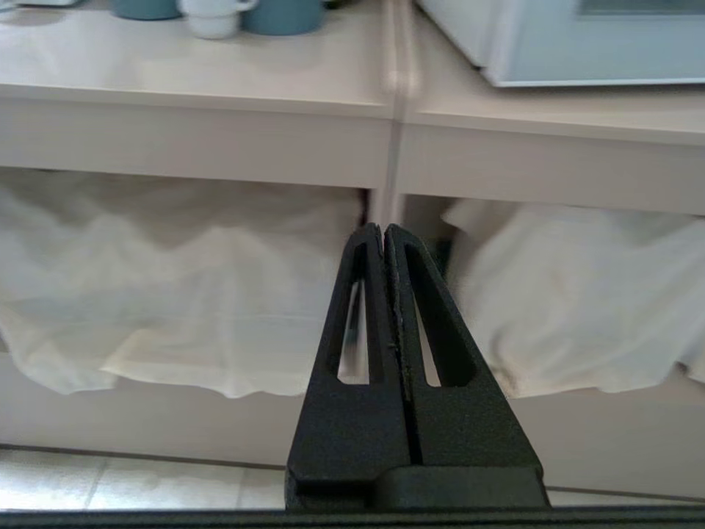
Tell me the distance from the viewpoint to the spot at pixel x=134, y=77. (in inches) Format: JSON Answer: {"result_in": 19.7}
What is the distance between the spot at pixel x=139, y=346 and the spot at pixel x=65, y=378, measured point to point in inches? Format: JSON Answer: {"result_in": 5.7}
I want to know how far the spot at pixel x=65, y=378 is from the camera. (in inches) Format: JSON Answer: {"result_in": 32.6}
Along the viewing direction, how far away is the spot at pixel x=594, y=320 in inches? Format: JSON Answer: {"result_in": 31.0}
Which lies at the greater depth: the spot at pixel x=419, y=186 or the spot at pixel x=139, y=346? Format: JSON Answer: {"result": "spot at pixel x=139, y=346"}
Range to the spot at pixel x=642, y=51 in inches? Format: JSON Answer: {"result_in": 19.5}
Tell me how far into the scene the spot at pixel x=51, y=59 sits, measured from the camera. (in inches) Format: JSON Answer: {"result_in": 20.6}
